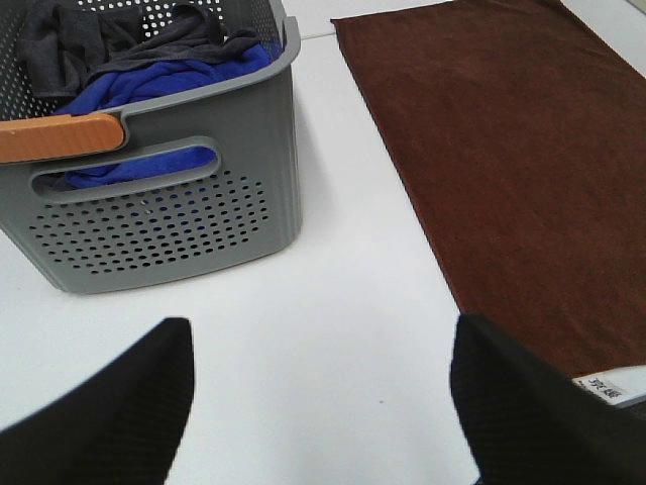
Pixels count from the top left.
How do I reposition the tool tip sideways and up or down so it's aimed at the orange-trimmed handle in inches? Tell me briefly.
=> Needs 6.4 in to the left and 0.5 in up to point at the orange-trimmed handle.
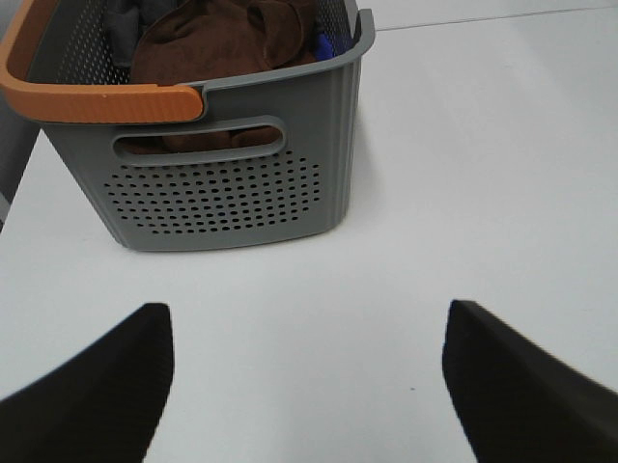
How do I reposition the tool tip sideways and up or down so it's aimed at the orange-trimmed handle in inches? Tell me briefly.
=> Needs 3.9 in to the left and 1.1 in up to point at the orange-trimmed handle.
